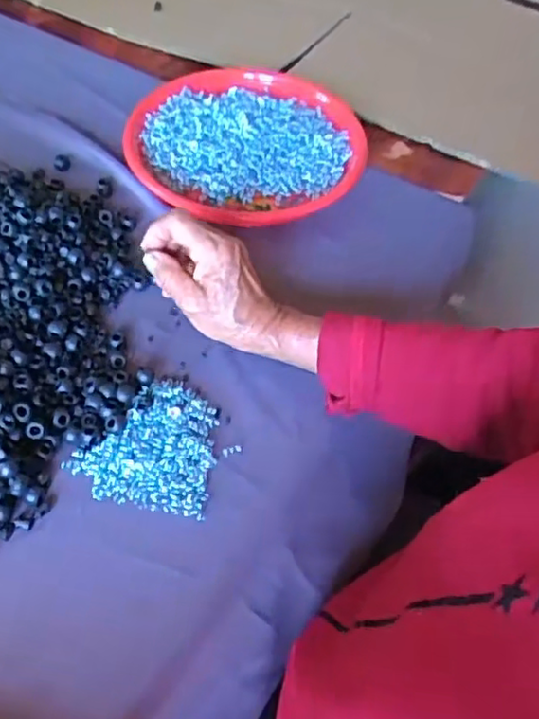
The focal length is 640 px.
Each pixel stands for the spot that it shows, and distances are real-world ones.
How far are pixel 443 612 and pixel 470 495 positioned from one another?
0.260 feet

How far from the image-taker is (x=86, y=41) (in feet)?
2.619

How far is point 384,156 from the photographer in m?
0.735

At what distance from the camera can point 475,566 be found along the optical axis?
0.992 feet

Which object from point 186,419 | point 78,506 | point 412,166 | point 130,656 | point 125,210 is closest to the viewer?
point 130,656

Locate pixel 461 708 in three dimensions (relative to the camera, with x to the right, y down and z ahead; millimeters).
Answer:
(66, 123, 228)

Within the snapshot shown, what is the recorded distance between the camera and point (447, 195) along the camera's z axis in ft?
2.298

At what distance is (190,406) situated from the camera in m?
0.499

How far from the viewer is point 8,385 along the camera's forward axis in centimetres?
46.2

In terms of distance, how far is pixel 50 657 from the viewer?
0.381 meters

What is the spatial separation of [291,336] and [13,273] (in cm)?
23.4

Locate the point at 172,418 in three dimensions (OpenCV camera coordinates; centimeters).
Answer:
(-7.6, 4.7, 48.6)

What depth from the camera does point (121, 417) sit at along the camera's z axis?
47.1cm

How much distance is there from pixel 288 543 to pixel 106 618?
0.163 metres

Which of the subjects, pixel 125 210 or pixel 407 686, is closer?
pixel 407 686

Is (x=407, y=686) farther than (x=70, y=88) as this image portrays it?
No

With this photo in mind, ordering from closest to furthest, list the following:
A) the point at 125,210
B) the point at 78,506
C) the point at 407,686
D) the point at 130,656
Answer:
the point at 407,686
the point at 130,656
the point at 78,506
the point at 125,210

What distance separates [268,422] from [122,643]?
0.634ft

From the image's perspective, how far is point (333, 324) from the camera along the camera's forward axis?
1.583ft

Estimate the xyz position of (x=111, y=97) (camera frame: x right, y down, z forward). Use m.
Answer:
(-0.186, -0.299, 0.743)

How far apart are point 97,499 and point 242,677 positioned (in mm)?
174

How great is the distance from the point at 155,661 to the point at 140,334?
0.263 metres

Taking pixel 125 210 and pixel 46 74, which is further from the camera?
pixel 46 74
